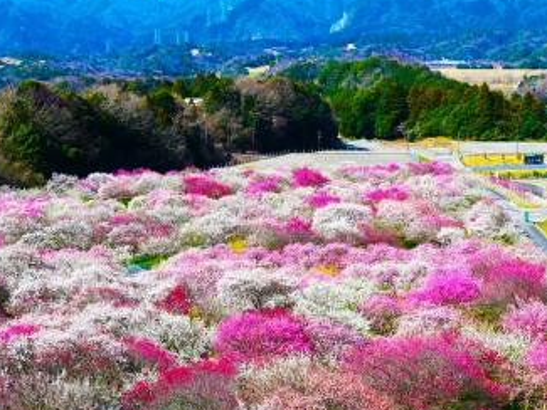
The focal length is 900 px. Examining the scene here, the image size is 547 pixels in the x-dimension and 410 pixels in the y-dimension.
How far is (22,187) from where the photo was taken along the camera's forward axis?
61260mm

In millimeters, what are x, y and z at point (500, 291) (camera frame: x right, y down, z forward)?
(7548, 2913, 31089)

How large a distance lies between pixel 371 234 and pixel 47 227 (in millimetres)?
15707

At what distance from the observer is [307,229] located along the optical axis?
144ft

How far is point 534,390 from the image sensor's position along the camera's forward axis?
23263 mm

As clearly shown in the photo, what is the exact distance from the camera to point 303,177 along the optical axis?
202 feet

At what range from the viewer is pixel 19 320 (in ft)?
86.6

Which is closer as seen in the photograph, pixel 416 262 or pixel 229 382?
pixel 229 382

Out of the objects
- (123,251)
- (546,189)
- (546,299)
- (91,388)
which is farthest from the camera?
(546,189)

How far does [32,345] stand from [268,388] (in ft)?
22.0

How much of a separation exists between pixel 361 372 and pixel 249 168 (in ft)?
165

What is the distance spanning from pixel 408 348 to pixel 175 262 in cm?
1539

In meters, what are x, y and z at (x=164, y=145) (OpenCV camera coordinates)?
(-9.64, -5.29, 78.79)

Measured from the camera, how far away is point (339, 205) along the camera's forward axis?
47.3 meters

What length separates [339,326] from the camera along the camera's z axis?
85.4 ft

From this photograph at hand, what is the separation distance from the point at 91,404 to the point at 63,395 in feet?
2.26

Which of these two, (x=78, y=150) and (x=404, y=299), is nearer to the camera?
(x=404, y=299)

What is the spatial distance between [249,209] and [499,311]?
19747 mm

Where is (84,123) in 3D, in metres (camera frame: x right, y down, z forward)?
(-15.09, -6.58, 71.00)

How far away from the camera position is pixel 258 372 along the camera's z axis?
2146 centimetres

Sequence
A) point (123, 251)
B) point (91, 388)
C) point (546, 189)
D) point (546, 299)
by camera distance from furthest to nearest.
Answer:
point (546, 189) → point (123, 251) → point (546, 299) → point (91, 388)

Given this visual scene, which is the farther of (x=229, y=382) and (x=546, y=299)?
(x=546, y=299)

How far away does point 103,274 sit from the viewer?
32204mm
